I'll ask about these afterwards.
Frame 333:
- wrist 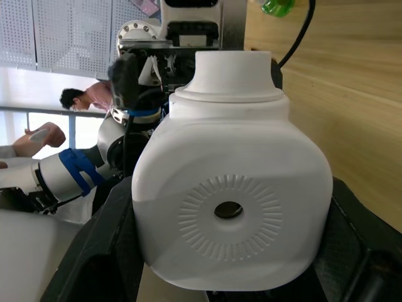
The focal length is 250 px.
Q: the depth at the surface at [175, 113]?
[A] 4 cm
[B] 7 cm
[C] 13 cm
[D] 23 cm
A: B
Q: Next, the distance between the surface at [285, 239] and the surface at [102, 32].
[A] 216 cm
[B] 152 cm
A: B
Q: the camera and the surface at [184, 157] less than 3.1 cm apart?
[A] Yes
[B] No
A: B
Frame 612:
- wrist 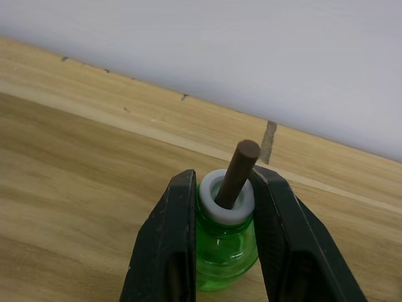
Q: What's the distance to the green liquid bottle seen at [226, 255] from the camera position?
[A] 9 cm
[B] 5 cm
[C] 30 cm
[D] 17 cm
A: A
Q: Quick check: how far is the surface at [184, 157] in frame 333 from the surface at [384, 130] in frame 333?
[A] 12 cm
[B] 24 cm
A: B
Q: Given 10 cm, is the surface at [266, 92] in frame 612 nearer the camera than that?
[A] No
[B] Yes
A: A
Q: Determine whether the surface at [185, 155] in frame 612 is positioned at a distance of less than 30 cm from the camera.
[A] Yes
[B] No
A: A
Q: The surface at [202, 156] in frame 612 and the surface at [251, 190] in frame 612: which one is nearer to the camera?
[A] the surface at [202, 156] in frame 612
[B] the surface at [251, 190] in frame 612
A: B
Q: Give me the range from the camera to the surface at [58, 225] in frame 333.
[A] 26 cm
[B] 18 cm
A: A
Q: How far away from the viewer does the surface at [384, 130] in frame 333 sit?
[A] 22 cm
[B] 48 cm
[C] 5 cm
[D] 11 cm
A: A
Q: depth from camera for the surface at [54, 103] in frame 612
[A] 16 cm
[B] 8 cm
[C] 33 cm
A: A
